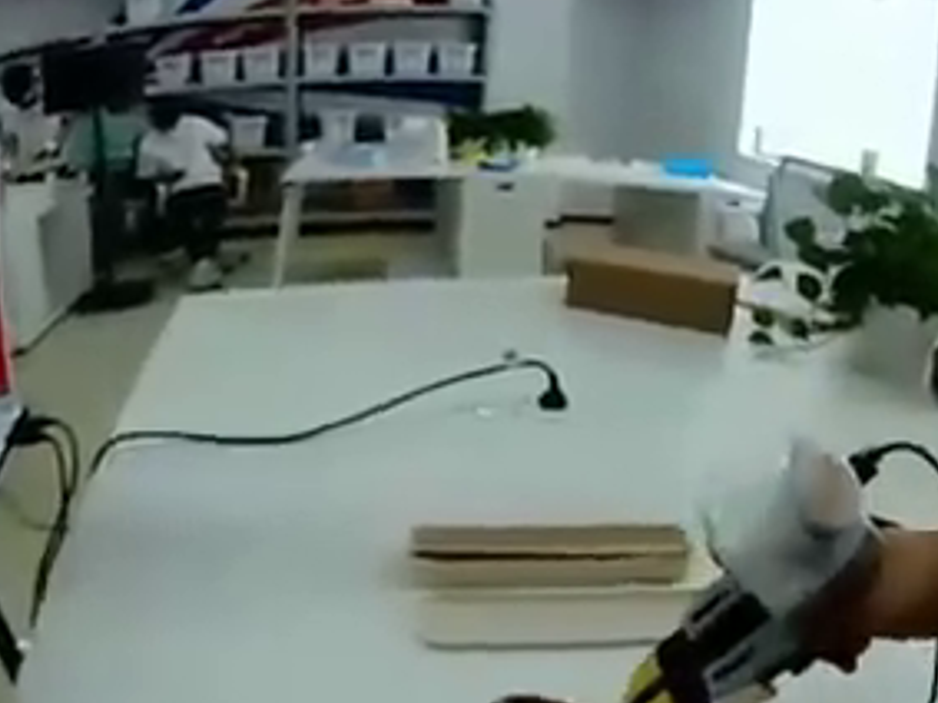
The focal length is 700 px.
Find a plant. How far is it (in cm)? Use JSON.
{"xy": [926, 250], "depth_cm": 95.9}
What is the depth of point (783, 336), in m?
1.07
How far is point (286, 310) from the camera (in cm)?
113.3
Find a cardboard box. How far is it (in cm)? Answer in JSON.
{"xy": [661, 286], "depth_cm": 116.5}
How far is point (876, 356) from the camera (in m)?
1.07
